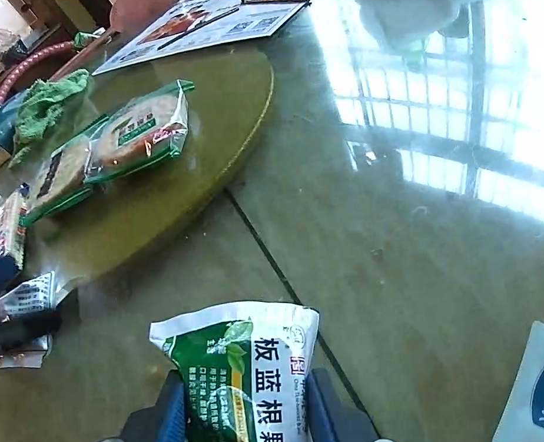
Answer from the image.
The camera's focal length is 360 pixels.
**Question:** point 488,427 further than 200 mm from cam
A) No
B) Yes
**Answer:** A

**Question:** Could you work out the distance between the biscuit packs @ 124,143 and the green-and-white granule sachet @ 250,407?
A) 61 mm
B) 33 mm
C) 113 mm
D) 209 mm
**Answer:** D

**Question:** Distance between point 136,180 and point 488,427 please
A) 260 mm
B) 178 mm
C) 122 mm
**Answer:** A

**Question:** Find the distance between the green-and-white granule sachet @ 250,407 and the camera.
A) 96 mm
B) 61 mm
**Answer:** A

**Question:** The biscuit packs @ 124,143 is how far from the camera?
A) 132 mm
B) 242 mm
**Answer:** B

